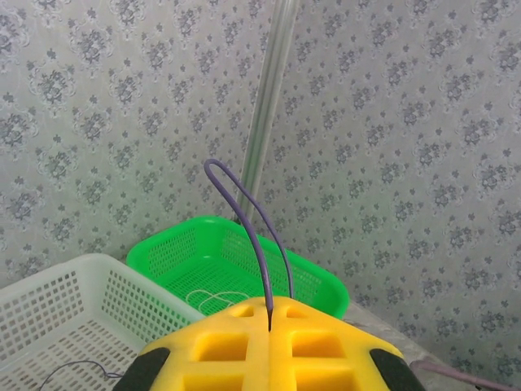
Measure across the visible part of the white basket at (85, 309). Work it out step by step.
Physical span ≈ 17.5 cm
Opposite edges: (82, 255), (104, 367)
Span in the image = √((104 - 82)² + (367 - 255)²) = 114 px
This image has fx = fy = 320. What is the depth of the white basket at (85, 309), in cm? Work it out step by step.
Distance from the camera = focal length × physical span / span in the image = 320 × 17.5 / 114 = 49.1 cm
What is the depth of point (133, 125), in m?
0.61
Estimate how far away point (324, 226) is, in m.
0.82
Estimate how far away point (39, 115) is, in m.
0.49
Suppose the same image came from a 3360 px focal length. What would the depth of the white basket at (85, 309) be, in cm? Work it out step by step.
Distance from the camera = focal length × physical span / span in the image = 3360 × 17.5 / 114 = 515.8 cm
